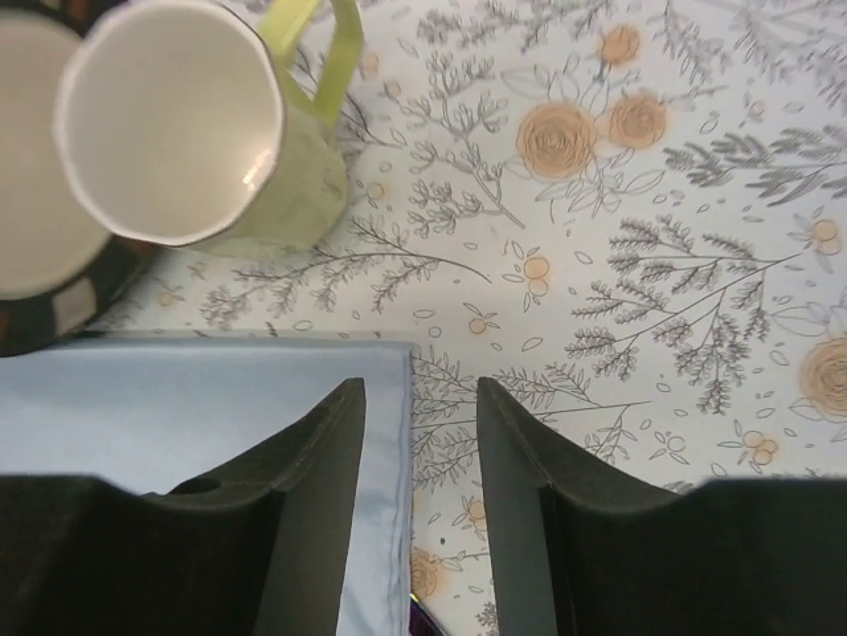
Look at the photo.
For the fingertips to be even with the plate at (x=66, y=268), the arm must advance 126 millimetres.
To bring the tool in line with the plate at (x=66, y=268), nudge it left.
